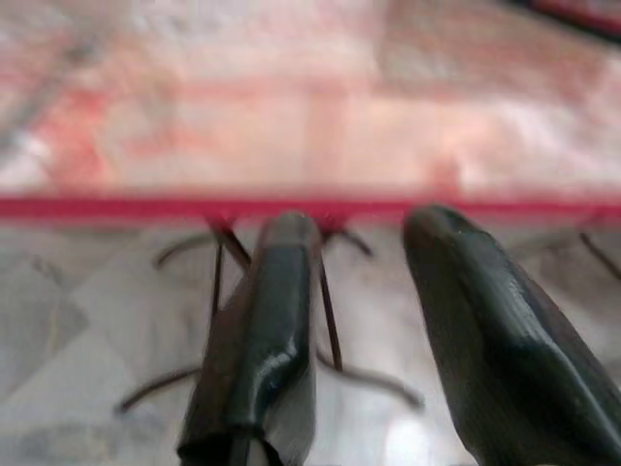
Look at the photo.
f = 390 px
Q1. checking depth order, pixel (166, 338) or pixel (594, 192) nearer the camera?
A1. pixel (594, 192)

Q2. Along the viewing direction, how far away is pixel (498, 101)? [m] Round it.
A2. 0.28 m

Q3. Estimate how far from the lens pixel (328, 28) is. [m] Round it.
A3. 0.41 m

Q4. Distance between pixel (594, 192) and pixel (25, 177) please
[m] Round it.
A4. 0.28 m

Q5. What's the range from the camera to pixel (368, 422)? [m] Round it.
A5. 0.82 m

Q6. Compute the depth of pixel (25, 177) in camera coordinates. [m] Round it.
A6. 0.17 m

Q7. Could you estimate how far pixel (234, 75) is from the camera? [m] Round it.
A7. 0.28 m

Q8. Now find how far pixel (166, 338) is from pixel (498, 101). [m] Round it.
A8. 0.87 m

